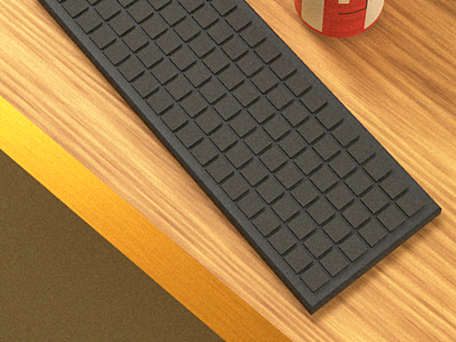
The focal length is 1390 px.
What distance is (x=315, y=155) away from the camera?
107.3 cm

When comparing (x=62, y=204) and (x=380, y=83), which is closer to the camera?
(x=62, y=204)

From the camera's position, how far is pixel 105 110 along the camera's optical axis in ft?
3.650

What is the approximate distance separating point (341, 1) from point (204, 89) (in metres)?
0.129

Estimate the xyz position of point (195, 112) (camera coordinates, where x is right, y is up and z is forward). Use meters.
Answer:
(-0.026, 0.046, 1.090)

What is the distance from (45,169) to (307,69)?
1.560ft

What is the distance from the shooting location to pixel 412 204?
1.054 m

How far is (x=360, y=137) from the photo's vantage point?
1.082 meters

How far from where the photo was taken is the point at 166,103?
1.094 metres

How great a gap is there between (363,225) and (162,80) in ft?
0.651

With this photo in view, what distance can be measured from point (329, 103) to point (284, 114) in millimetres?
37

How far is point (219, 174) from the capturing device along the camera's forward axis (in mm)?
1068

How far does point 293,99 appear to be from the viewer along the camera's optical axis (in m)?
1.094

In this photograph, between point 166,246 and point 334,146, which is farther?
point 334,146

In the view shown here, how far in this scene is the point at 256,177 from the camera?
1066 millimetres

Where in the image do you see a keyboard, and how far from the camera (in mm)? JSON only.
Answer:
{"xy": [255, 135], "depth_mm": 1081}

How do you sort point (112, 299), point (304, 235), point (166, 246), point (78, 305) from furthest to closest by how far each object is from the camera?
1. point (304, 235)
2. point (78, 305)
3. point (112, 299)
4. point (166, 246)

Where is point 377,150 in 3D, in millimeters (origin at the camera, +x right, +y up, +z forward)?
(117, 16, 1077)
